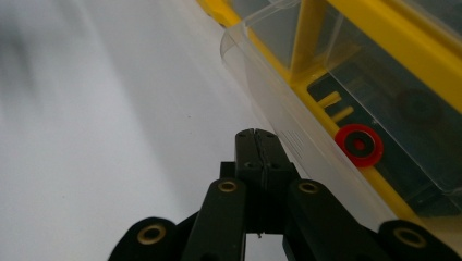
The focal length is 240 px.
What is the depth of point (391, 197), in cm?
14.8
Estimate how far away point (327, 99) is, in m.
0.177
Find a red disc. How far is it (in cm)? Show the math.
Location: (359, 140)
Opposite edges: (346, 125), (376, 162)
Span in pixels = √((376 − 346)² + (162 − 125)²) = 48 px
Real span ≈ 3.0 cm
Depth = focal length × real span / span in pixels = 240 × 3.0 / 48 = 15.0 cm
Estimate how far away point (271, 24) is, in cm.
17.2
